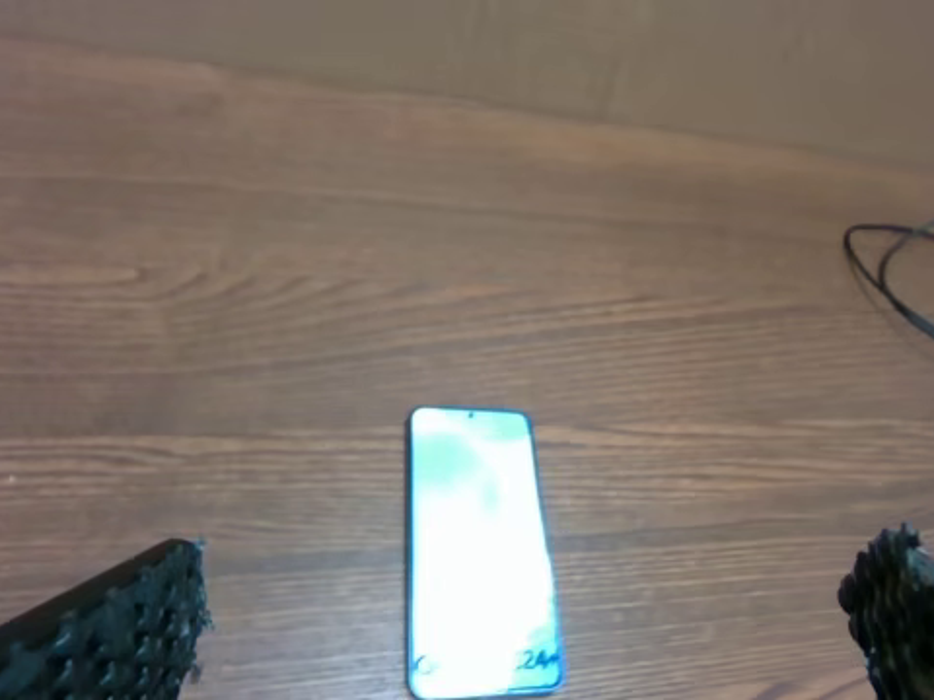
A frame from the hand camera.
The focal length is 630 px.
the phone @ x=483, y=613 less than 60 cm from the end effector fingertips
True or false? true
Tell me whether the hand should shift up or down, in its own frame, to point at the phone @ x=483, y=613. down
